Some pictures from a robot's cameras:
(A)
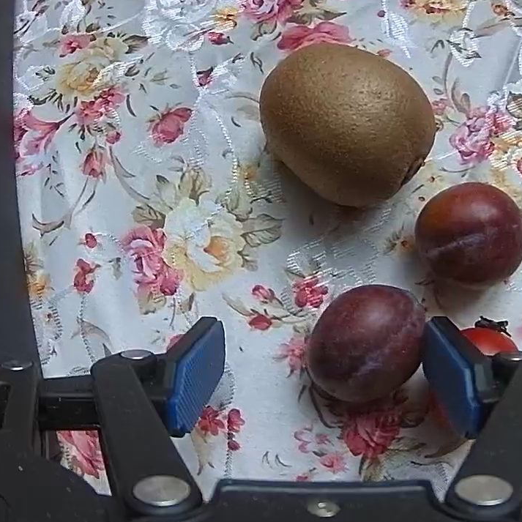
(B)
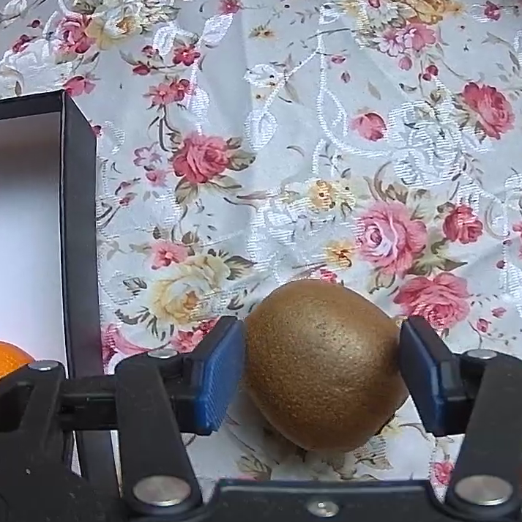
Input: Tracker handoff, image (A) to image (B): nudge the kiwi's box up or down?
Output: down
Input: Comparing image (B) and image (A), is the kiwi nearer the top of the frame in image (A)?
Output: yes
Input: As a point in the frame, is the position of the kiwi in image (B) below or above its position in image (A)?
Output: below
